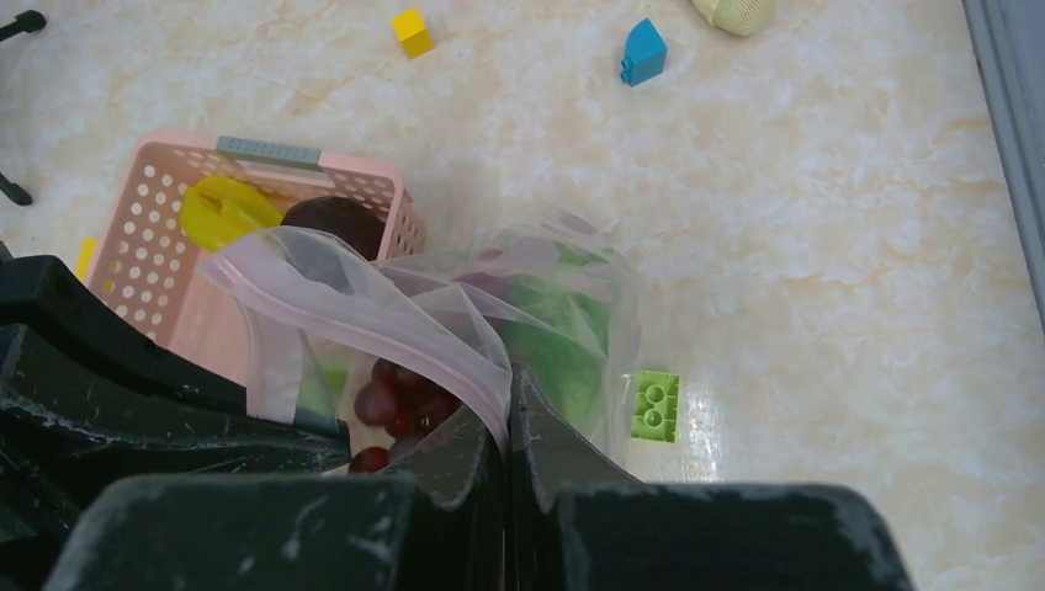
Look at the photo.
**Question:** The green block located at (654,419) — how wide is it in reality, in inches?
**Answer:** 1.1

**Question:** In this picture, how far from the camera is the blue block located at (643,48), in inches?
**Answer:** 16.0

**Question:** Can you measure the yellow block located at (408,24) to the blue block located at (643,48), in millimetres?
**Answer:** 196

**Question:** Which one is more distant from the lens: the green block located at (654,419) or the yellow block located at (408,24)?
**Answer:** yellow block

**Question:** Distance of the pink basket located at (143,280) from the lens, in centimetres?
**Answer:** 40.0

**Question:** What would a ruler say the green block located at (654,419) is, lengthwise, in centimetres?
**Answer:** 4.7

